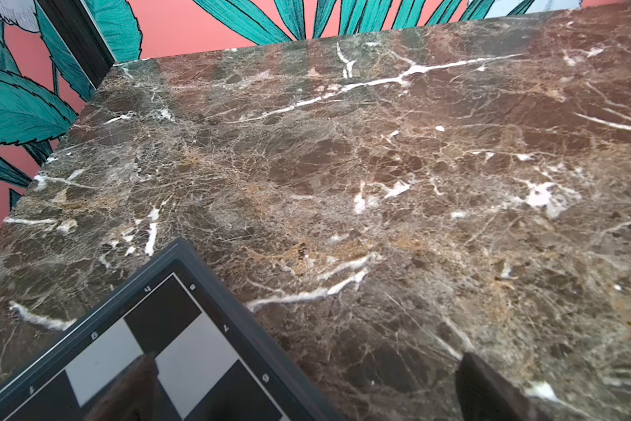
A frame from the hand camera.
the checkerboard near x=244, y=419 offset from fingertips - Left by 21 mm / down by 33 mm / forward by 6 mm.
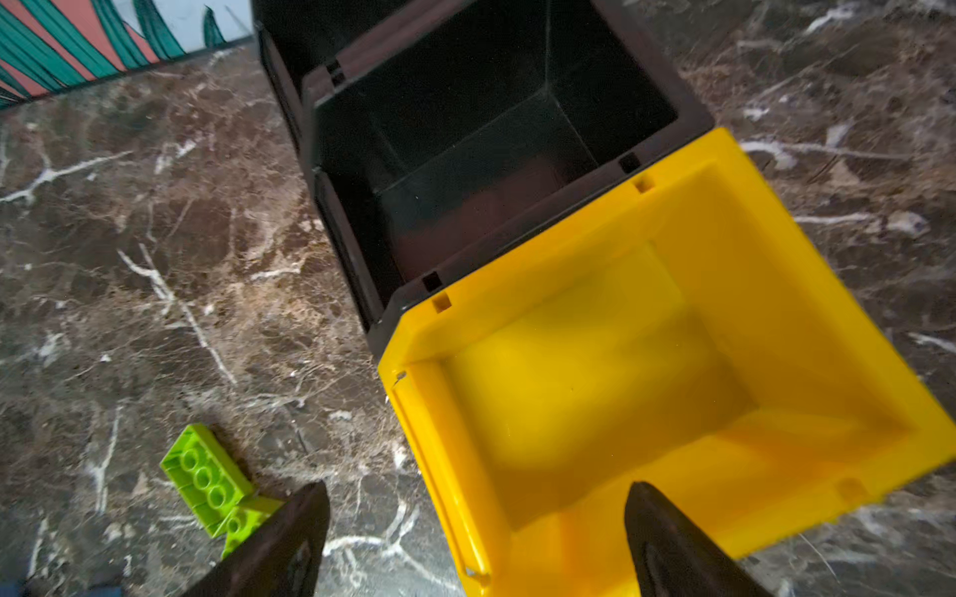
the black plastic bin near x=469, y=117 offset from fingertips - Left by 0 mm / up by 93 mm / forward by 180 mm.
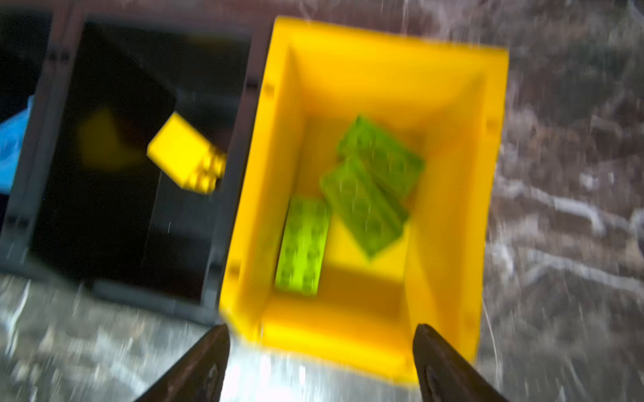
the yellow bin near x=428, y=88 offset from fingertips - Right by 65 mm / up by 86 mm / forward by 83 mm.
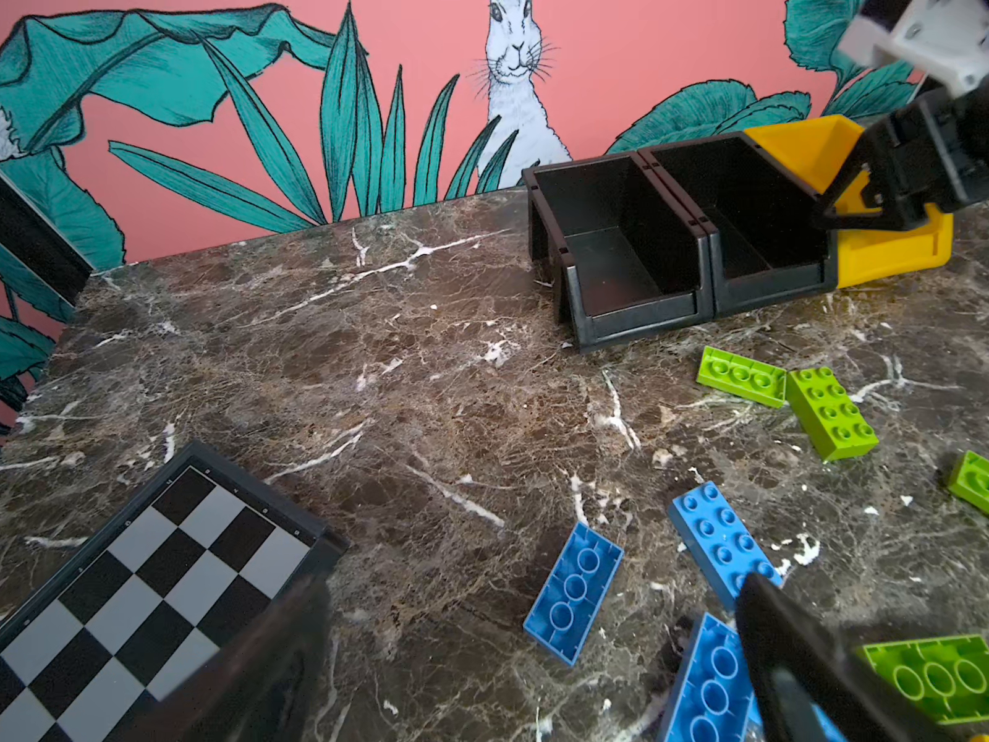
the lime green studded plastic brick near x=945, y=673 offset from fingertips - Right by 214 mm / down by 141 mm / forward by 58 mm.
